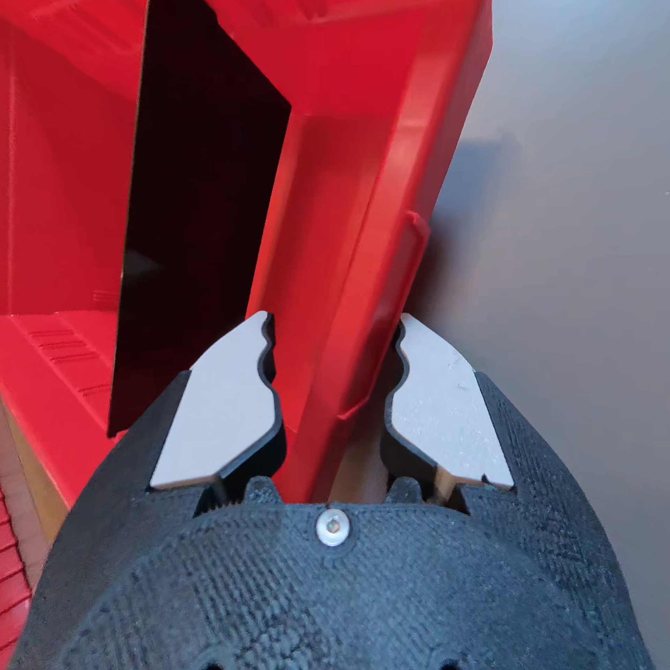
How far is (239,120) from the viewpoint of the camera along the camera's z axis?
13.1cm

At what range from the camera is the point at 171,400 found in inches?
3.14

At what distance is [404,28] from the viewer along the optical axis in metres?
0.090

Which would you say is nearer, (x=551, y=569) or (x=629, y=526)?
(x=551, y=569)

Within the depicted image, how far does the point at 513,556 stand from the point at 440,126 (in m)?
0.106

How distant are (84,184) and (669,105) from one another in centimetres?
34.3

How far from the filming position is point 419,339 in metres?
0.106

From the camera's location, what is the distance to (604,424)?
108mm

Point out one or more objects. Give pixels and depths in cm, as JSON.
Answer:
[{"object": "black divider panel", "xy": [203, 217], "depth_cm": 13.6}, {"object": "red plastic bin", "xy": [344, 145], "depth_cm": 14.4}]

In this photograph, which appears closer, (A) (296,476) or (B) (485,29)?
(B) (485,29)

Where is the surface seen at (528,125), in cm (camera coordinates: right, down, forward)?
(7.9, -8.5, 11.4)

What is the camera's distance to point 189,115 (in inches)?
4.52

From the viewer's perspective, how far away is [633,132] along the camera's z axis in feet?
0.326

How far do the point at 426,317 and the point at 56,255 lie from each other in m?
0.293

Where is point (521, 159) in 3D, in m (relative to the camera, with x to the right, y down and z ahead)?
(0.077, -0.073, 0.116)

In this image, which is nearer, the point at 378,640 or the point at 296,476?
the point at 378,640

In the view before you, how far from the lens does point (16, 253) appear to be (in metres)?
0.212

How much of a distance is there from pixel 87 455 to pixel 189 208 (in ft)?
0.450
